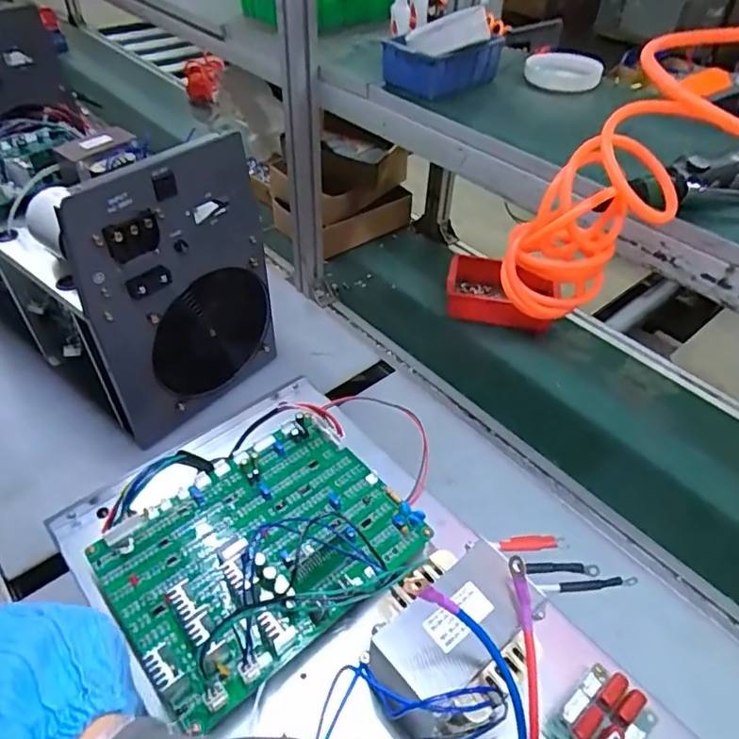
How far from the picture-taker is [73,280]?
64.1 centimetres

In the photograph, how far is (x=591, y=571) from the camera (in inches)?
20.85

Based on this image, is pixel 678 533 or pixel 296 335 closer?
pixel 678 533

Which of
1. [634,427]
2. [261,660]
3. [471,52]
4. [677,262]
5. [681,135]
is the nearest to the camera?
[261,660]

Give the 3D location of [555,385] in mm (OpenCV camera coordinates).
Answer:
(303, 25, 927)

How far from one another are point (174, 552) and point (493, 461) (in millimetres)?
463

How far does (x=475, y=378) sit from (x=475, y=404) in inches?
2.28

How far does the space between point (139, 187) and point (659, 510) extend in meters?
0.770

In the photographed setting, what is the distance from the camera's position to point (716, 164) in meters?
0.529

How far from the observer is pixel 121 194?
1.877 feet

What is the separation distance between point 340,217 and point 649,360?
0.607m

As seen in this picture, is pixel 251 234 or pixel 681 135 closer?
pixel 681 135

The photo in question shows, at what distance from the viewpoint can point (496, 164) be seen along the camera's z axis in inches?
25.91

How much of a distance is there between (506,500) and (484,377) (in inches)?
9.49

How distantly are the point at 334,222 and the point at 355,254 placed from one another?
9.1 centimetres

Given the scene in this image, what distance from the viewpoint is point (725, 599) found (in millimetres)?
693

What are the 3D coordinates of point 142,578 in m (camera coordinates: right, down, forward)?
(-0.162, 0.149, 0.407)

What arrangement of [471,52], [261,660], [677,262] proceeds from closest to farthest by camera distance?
1. [261,660]
2. [677,262]
3. [471,52]

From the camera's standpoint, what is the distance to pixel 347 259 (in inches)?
44.46

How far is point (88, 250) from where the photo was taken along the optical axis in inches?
23.55

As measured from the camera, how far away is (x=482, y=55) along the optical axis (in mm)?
724

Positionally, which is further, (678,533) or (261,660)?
(678,533)

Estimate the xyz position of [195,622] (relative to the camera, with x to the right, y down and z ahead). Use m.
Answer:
(-0.110, 0.160, 0.361)
